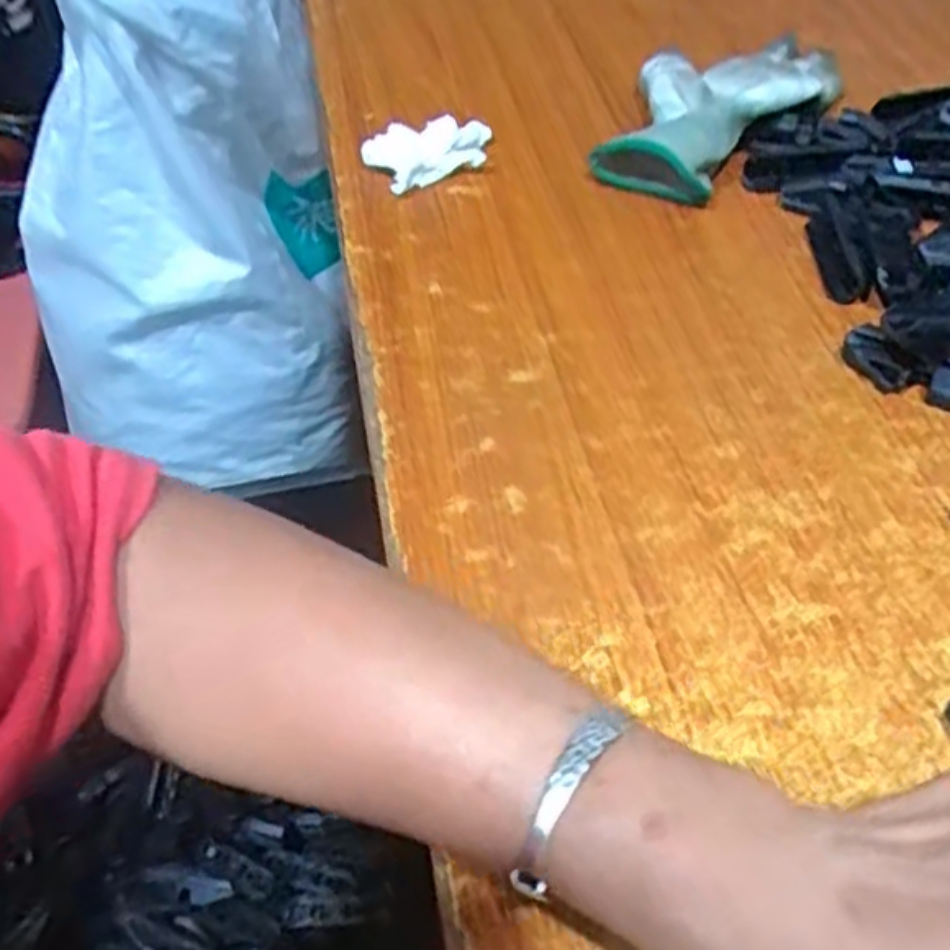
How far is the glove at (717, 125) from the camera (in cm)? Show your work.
Endpoints: (609, 186), (793, 37)
True size ≈ 14.5 cm
Size in pixels = sqrt((793 - 609)^2 + (186 - 37)^2) = 237 px
Focal length ≈ 970 px
Distance from the camera = focal length * true size / size in pixels = 970 * 14.5 / 237 = 59.3 cm
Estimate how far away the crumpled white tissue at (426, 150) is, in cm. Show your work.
Endpoints: (365, 165), (489, 127)
True size ≈ 7.7 cm
Size in pixels = sqrt((489 - 365)^2 + (165 - 127)^2) = 130 px
Distance from the camera = focal length * true size / size in pixels = 970 * 7.7 / 130 = 57.5 cm
